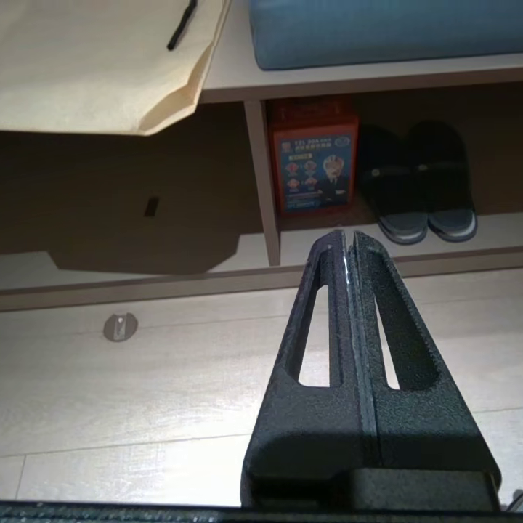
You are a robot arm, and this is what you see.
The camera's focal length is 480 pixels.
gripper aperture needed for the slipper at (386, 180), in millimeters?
99 millimeters
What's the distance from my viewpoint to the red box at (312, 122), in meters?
0.710 meters
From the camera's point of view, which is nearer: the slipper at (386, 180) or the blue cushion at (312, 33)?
The blue cushion
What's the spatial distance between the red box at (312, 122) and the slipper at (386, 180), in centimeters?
20.4 centimeters
